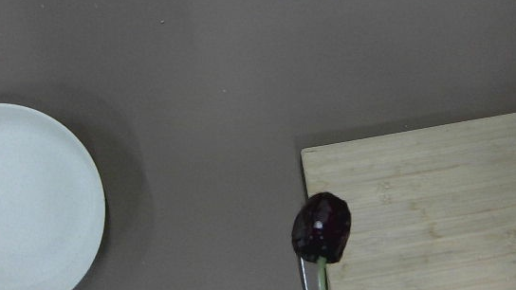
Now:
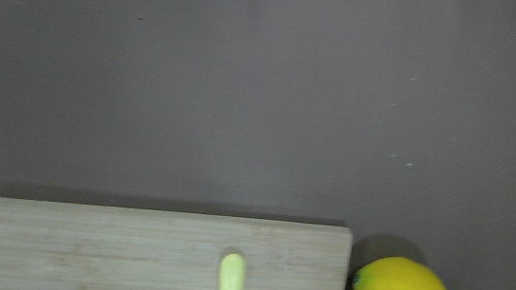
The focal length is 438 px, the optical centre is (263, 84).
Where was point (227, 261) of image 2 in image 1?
out of view
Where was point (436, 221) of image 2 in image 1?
out of view
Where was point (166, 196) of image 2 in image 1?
[452, 109]
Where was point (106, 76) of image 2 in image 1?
[371, 20]
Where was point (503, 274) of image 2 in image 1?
out of view
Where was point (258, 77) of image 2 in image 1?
out of view
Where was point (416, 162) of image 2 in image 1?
out of view
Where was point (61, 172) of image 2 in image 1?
[359, 112]
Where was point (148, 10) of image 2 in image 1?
out of view
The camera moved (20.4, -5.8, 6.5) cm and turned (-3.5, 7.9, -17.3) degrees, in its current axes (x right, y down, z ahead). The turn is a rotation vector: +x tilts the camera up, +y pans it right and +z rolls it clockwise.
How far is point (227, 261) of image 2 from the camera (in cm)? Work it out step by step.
Same point in image 1: out of view, so can't triangulate
Depth by eye ≈ 38.8 cm
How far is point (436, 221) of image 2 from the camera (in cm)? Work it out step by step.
Same point in image 1: out of view, so can't triangulate
Depth by eye ≈ 43.5 cm
